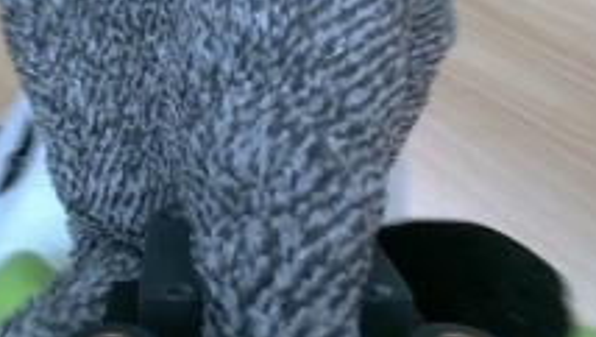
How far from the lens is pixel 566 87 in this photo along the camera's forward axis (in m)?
0.23

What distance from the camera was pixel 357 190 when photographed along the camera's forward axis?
0.08 metres

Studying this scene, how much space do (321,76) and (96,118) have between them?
0.06 metres

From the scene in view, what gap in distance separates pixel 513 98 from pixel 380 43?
0.15 meters

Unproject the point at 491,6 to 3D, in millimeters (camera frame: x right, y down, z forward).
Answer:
(73, -62, 254)

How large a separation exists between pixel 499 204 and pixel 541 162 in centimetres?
2.0

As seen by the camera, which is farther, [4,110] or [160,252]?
[4,110]

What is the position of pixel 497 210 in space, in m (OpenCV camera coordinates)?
(0.065, 0.015, 0.216)

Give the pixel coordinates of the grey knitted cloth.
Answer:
(238,76)

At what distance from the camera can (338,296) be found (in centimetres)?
7.6

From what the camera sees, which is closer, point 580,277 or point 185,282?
point 185,282

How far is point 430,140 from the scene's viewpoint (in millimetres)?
234

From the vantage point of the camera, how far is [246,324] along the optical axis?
7.4 cm

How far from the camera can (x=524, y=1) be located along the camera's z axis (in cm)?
25.1

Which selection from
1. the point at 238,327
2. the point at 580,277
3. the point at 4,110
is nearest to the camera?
the point at 238,327

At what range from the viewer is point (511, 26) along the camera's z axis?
248 mm

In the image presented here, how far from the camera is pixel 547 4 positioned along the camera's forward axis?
24.9 cm

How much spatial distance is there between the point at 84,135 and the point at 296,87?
0.06 m
